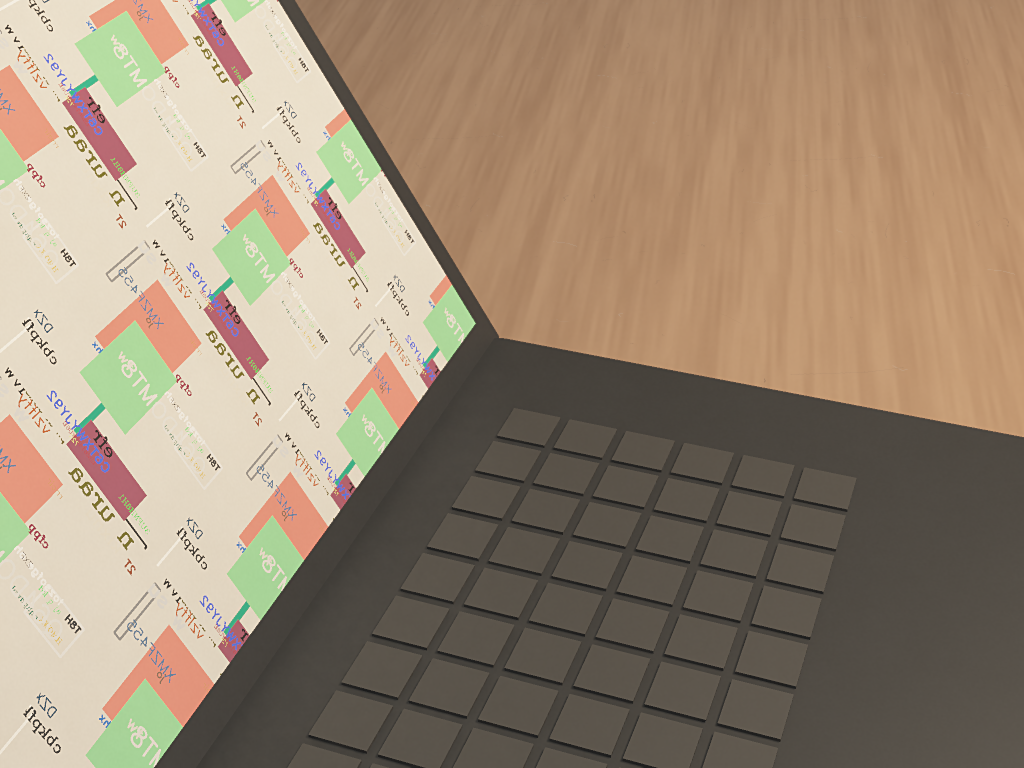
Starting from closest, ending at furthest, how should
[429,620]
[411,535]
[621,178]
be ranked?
[429,620], [411,535], [621,178]

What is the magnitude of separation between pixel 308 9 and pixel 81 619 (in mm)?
541

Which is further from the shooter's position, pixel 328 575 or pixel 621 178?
pixel 621 178

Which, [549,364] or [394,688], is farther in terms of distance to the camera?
[549,364]

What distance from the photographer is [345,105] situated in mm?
492

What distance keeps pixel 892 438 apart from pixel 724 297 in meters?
0.114

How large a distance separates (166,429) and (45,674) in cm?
7.5

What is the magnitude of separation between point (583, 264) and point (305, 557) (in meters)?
0.216

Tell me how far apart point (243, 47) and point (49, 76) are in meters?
0.081

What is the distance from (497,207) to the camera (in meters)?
0.633

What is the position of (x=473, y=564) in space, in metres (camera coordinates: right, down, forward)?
(-0.011, 0.051, 0.429)

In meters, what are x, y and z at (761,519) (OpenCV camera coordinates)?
(0.073, 0.040, 0.442)

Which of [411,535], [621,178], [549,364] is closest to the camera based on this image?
[411,535]

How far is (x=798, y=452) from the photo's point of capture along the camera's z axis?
1.544 feet

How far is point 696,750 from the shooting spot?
1.218ft

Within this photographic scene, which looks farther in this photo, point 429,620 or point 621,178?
point 621,178

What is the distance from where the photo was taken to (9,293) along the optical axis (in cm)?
36.0

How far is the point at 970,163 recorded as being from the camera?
0.662m

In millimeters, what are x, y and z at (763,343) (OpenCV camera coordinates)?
(91, -15, 544)

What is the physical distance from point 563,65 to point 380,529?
38.1cm

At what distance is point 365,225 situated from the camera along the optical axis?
48.3 centimetres

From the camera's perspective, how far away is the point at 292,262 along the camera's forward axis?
448 mm

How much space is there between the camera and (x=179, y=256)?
410 mm
